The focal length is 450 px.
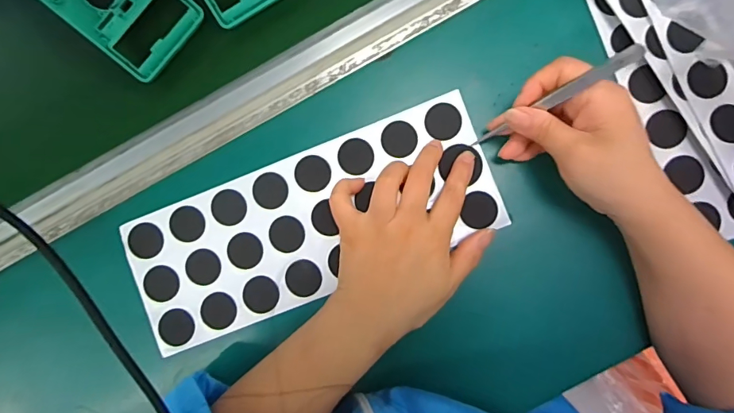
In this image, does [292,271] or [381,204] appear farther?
[292,271]

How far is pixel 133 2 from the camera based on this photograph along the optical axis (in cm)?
37.4

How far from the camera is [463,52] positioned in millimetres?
362

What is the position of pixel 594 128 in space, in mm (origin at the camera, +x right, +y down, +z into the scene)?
(144, -50, 283)

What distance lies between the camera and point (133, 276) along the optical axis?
1.213 ft

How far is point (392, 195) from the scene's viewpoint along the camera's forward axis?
12.64 inches

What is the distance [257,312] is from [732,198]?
37.6 centimetres

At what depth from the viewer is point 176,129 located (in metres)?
0.378

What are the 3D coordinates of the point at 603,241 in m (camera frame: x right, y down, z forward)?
(0.185, 0.027, 0.349)

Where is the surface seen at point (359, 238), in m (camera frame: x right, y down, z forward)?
(-0.006, 0.024, 0.328)

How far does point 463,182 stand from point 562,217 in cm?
9.2

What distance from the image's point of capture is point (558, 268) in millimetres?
359

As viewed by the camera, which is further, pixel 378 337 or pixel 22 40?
pixel 22 40

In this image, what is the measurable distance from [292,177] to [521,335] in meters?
0.224

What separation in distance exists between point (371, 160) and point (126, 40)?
229mm

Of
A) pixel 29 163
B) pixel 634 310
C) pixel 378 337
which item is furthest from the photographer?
pixel 29 163

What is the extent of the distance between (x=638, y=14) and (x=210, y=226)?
0.370 m

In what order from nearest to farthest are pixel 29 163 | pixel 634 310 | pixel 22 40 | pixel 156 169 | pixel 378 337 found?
pixel 378 337 → pixel 634 310 → pixel 156 169 → pixel 22 40 → pixel 29 163

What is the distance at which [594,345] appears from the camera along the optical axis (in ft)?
1.135

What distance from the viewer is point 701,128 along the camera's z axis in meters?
0.329

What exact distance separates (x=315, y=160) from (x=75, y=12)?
0.235 meters

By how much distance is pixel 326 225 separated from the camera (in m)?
0.359
